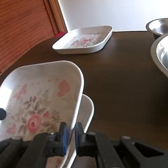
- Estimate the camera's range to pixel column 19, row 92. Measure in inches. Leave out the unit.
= 7.5
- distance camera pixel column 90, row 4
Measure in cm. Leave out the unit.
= 198.7
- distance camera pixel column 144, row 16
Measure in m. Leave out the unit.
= 1.793
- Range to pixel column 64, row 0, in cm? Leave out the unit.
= 211.0
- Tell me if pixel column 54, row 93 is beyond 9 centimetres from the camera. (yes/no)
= yes
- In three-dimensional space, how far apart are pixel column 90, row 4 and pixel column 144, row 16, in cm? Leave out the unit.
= 73.7
